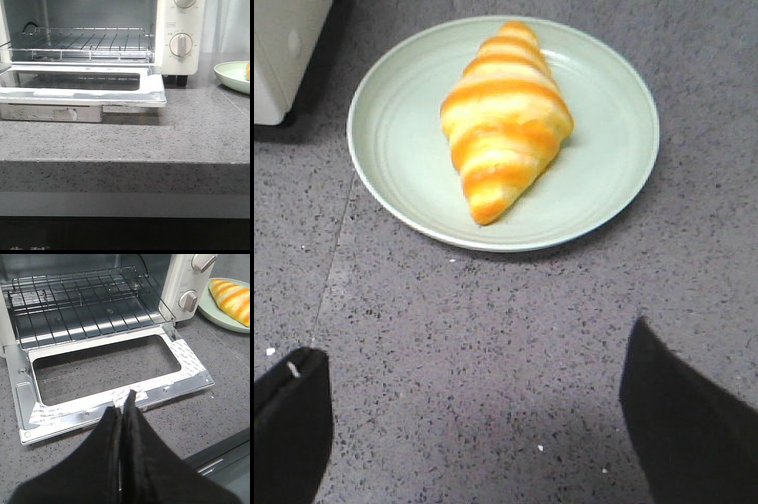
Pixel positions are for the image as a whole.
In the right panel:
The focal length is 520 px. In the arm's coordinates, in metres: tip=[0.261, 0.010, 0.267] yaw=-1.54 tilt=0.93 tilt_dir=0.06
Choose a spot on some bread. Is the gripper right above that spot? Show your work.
Bread: at (505, 115)
Going straight down, the gripper lands at: (488, 484)
Offset right in the image ≈ 0.018 m
Offset up in the image ≈ 0.191 m
Image right, in the arm's axes = (cos(yaw), sin(yaw)) = (cos(-1.54), sin(-1.54)) = (0.031, -1.000)
Image up, in the arm's axes = (-sin(yaw), cos(yaw)) = (1.000, 0.031)
Move = offset right * image right + offset up * image up = 0.018 * (0.031, -1.000) + 0.191 * (1.000, 0.031) = (0.192, -0.012) m
Target = tip + move = (0.261, 0.010) + (0.192, -0.012) = (0.453, -0.002) m
Length of the move = sqrt(0.192^2 + (-0.012)^2) = 0.192 m
Lined up (within 0.02 m)? 0.192 >= 0.02, so no
